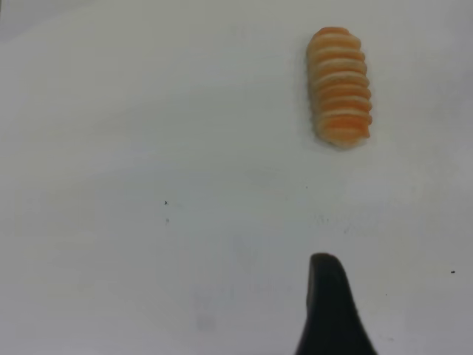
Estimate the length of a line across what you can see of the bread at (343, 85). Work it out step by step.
True size ~ 6.6 cm
Edges: (308, 91), (368, 82)
Apparent size = sqrt((368 - 308)**2 + (91 - 82)**2) = 61 px
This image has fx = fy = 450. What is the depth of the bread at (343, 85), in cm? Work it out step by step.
Distance = focal length * true size / apparent size = 450 * 6.6 / 61 = 48.7 cm
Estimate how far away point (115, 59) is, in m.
0.576
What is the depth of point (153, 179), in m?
0.507
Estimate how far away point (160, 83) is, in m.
0.556
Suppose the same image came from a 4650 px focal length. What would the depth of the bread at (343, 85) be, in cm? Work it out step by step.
Distance = focal length * true size / apparent size = 4650 * 6.6 / 61 = 503.1 cm
